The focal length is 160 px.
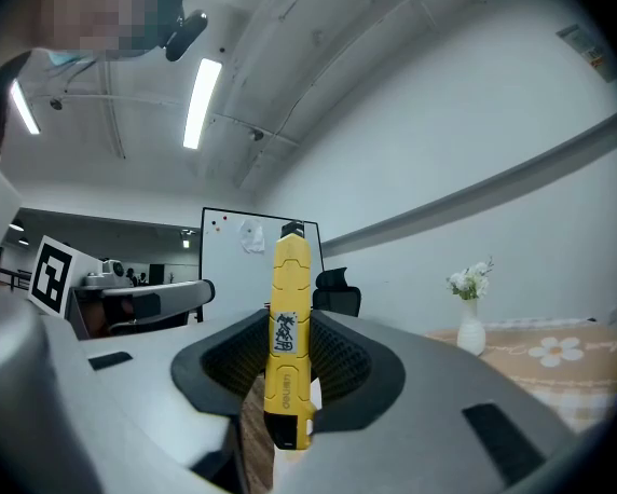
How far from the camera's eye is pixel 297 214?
217.9 cm

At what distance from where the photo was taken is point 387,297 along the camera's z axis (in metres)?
1.369

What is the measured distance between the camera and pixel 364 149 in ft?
4.526

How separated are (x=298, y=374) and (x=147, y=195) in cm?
342.5

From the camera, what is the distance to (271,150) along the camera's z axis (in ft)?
7.437

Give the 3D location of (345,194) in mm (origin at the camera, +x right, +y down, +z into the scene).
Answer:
(379, -520, 1569)

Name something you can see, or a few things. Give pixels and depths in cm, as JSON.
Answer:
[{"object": "knife", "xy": [287, 333], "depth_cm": 10.4}]

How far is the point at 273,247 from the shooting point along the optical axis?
1.424 m

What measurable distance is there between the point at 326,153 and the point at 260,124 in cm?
116.0

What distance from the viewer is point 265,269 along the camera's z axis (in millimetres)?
1342

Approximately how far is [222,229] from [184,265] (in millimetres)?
3951

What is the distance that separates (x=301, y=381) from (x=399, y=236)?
143.4 cm

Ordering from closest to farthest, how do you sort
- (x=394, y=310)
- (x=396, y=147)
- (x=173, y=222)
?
(x=396, y=147)
(x=394, y=310)
(x=173, y=222)

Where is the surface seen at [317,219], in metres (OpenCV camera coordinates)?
(0.109, -0.319, 1.874)

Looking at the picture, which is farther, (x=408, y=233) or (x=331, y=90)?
(x=331, y=90)

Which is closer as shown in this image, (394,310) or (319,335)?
(319,335)

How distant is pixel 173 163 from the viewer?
2.272m

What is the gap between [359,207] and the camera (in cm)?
144.7
